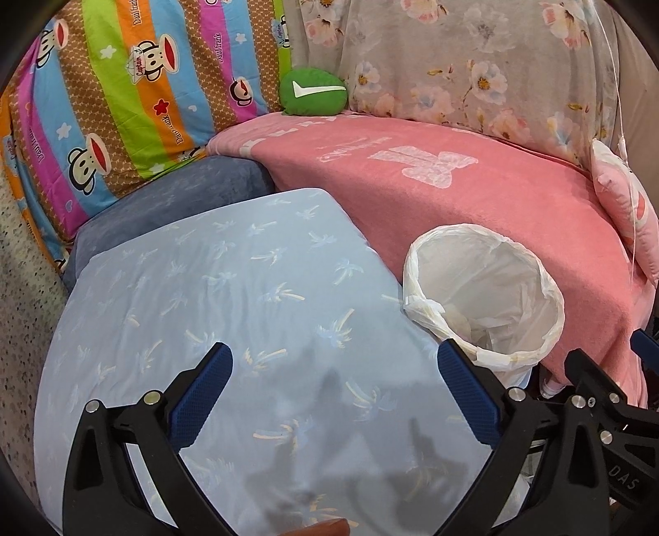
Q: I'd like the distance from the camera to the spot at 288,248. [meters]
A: The depth is 0.386 meters.
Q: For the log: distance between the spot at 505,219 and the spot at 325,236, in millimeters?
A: My estimate is 312 millimeters.
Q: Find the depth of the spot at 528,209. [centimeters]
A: Estimated at 38.1 centimeters.
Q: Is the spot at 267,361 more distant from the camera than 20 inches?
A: No.
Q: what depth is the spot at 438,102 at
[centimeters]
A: The spot at 438,102 sits about 81.8 centimeters away.
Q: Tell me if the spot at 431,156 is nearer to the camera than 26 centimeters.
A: No.
